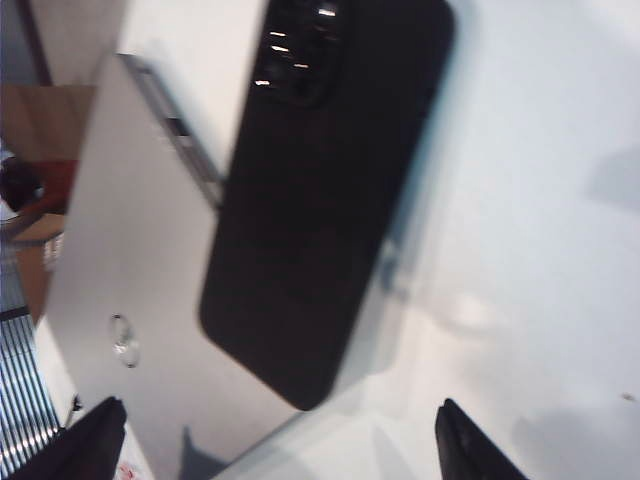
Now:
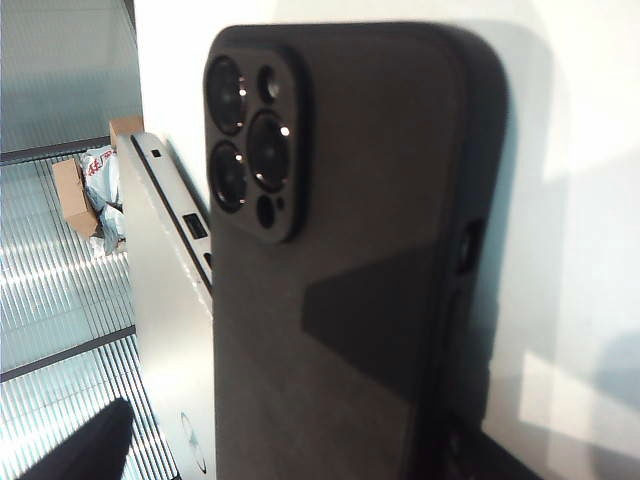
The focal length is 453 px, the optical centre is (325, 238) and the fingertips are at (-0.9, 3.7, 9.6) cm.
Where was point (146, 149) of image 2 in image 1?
[136, 67]
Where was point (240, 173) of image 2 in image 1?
[283, 64]
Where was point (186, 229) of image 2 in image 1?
[170, 128]
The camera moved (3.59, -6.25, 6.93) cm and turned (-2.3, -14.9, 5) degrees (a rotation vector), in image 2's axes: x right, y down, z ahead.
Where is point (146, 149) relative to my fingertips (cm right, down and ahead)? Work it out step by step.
Same point in image 1: (136, 67)
Lens distortion: small
Without the rotation = (136, 67) rotated by (2.3, 14.9, -5) degrees = (248, 71)
Shift in x = 248 − 146 = 102 px
Pixels from centre = 248 − 325 = -77 px
Depth = (focal length × move right − pixels from centre × move ahead) / shift = (453 × 3.59 − (-77) × 6.93) / 102 = (1626.27 − (-533.61)) / 102 = 2159.88 / 102 = 21.2 cm
Right of the camera = (x − centre x) × depth / focal length = (146 − 325) × 21.2 / 453 = -8.4 cm
Down from the camera = (y − centre y) × depth / focal length = (149 − 238) × 21.2 / 453 = -4.2 cm
From the fingertips = (right, down, depth) − fingertips = (-8.4, -4.2, 21.2) − (-0.9, 3.7, 9.6) = (-7.5, -7.9, 11.6) cm
Between the fingers? no
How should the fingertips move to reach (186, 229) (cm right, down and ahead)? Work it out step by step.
Same point in image 1: (170, 128)
Lens distortion: small
Without the rotation = (170, 128) rotated by (2.3, 14.9, -5) degrees = (283, 123)
Shift in y = 123 − 229 = -106 px
Pixels from centre = 123 − 238 = -115 px
Depth = (focal length × move down − pixels from centre × move ahead) / shift = (453 × (-6.25) − (-115) × 6.93) / (-106) = (-2831.25 − (-796.95)) / (-106) = -2034.3 / (-106) = 19.2 cm
Right of the camera = (x − centre x) × depth / focal length = (186 − 325) × 19.2 / 453 = -5.9 cm
Down from the camera = (y − centre y) × depth / focal length = (229 − 238) × 19.2 / 453 = -0.4 cm
From the fingertips = (right, down, depth) − fingertips = (-5.9, -0.4, 19.2) − (-0.9, 3.7, 9.6) = (-5.0, -4.1, 9.6) cm
Between the fingers? no
